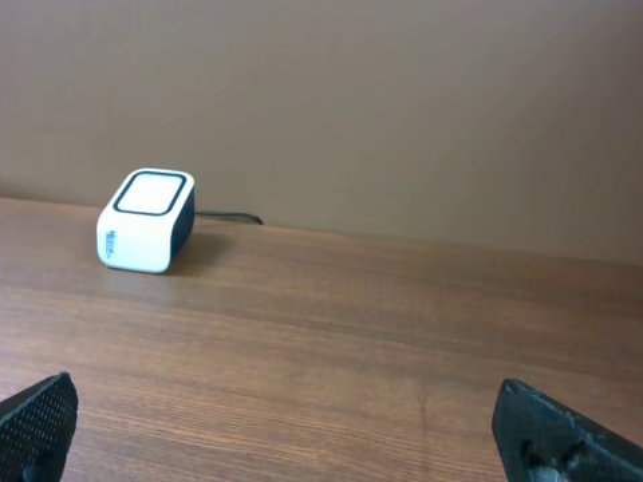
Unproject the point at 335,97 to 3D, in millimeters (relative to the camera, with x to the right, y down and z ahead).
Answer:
(17, -185, 562)

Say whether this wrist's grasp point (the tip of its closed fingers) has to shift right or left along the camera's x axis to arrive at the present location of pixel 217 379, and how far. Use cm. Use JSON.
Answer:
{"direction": "left", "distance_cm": 7.7}

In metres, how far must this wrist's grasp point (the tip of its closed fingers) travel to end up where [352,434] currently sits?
0.248

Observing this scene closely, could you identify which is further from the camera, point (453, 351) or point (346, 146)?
point (346, 146)

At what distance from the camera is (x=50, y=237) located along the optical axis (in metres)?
0.548

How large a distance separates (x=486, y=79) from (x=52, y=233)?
0.592 metres

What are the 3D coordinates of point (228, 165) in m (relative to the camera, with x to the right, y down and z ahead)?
(-0.134, -0.108, 0.613)

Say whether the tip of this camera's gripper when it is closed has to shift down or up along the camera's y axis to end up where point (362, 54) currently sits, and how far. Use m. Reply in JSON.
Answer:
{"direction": "up", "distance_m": 0.264}

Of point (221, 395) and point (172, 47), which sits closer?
point (221, 395)

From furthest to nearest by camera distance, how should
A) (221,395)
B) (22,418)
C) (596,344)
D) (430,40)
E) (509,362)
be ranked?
(430,40) → (596,344) → (509,362) → (221,395) → (22,418)

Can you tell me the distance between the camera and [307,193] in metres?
0.623

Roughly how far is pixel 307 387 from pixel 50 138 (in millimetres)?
543

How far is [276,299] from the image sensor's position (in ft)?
1.535

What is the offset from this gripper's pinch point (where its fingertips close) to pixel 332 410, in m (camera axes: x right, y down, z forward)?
(0.016, 0.096, 0.241)

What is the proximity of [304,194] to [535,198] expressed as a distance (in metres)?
0.310

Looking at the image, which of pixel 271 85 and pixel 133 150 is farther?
pixel 133 150

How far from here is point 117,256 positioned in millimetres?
480

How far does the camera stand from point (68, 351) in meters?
0.360

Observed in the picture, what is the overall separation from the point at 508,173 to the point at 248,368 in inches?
16.85

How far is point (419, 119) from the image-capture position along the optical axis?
0.567 meters

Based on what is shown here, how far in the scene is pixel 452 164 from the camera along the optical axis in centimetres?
59.0

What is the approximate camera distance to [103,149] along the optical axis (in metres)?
0.615

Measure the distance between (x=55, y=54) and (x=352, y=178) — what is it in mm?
441

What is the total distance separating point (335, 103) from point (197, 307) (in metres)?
0.312

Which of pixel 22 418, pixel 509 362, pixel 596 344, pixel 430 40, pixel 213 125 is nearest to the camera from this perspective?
pixel 22 418

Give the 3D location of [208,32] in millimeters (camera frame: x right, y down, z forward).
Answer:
(-143, -264, 537)

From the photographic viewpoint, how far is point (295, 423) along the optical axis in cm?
32.1
